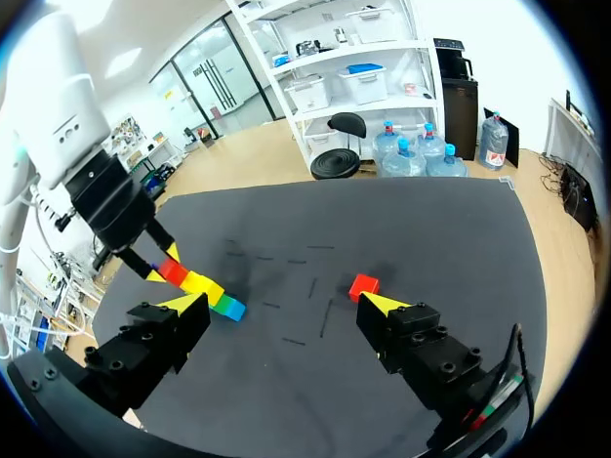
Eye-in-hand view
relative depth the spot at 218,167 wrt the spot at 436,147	174 cm
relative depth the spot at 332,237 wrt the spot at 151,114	-259 cm
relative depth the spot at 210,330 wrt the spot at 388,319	23 cm
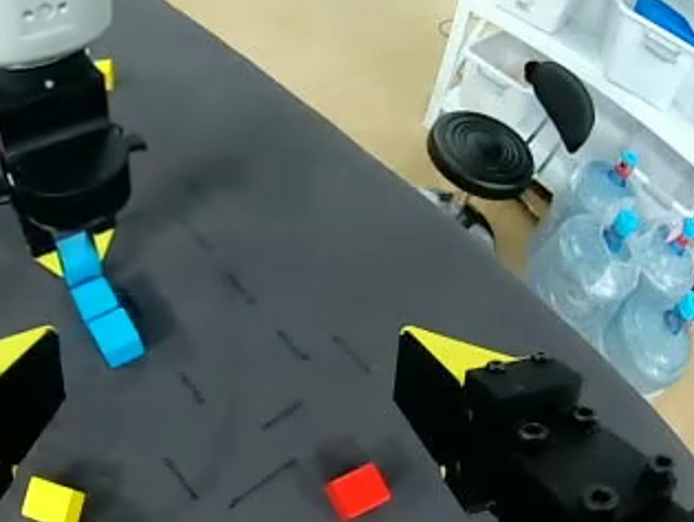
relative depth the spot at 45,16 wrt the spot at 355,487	-12 cm
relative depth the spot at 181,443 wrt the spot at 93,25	12 cm
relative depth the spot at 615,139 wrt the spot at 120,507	112 cm
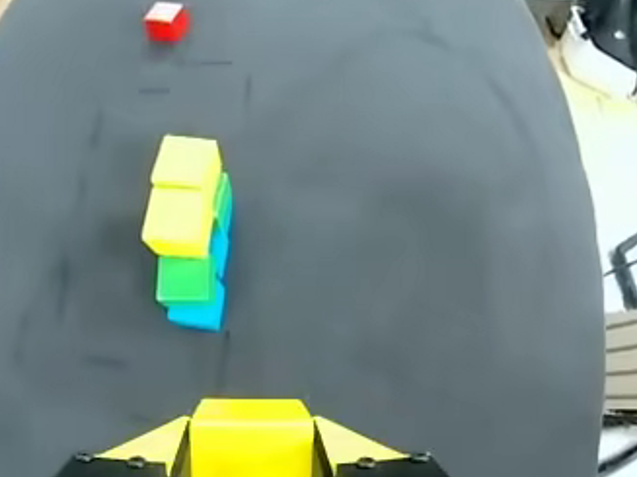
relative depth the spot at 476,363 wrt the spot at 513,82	-10 cm
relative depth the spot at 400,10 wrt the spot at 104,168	10 cm
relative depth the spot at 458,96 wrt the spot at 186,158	15 cm
